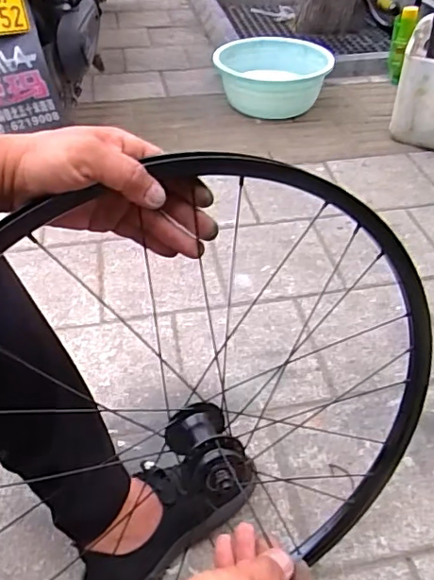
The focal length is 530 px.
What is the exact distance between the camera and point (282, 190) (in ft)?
4.22

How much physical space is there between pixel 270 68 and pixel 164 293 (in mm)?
924

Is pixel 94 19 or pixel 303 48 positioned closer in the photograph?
pixel 94 19

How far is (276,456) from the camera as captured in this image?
83.1 centimetres

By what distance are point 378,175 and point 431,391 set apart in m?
0.65

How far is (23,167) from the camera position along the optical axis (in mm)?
383

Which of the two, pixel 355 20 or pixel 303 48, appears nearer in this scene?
pixel 303 48

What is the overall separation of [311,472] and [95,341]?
1.447ft

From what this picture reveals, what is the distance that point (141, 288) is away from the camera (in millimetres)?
1068

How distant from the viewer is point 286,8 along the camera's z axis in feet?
7.51

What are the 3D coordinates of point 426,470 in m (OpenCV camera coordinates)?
(0.312, 0.267, 0.796)

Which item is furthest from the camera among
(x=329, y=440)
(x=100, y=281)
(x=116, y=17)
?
(x=116, y=17)

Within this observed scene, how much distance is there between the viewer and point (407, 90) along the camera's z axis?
1363 millimetres

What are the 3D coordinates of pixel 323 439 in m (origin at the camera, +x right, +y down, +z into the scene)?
(0.166, 0.233, 0.840)

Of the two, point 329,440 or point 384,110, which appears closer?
point 329,440

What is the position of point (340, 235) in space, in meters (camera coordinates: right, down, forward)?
(0.279, -0.124, 1.187)

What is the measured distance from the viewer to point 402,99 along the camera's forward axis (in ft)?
4.54

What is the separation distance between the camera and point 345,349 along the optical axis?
0.96 m

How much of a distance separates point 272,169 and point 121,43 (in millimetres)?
1836

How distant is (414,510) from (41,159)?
687mm

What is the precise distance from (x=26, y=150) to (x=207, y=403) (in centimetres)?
30.2

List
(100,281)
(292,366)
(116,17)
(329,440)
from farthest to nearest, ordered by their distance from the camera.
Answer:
(116,17), (100,281), (292,366), (329,440)

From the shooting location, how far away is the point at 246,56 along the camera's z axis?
160.6cm
